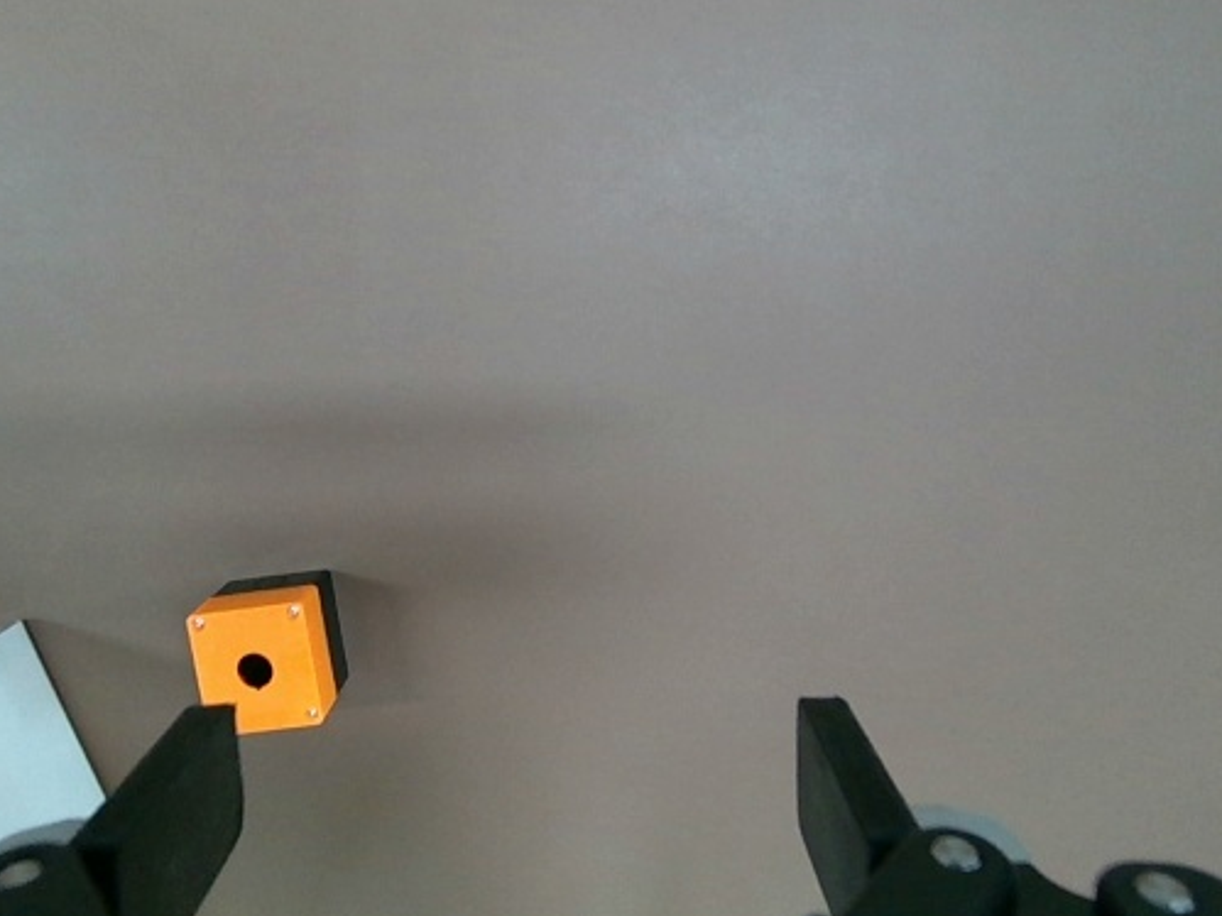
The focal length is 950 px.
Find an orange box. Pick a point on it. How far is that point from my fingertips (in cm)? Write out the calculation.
Where the fingertips would meet: at (519, 713), depth ≈ 16.4 cm
Orange box: at (268, 652), depth ≈ 56.6 cm
Ahead = object depth - fingertip depth = 56.6 - 16.4 = 40.2 cm
Right of the fingertips ≈ -17.7 cm
Down from the fingertips ≈ 11.0 cm
Total distance = √(ahead² + right² + down²) = √(40.2² + (-17.7)² + 11.0²) = 45.3 cm
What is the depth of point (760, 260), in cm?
59.8
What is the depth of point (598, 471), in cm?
61.7
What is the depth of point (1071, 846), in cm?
64.4
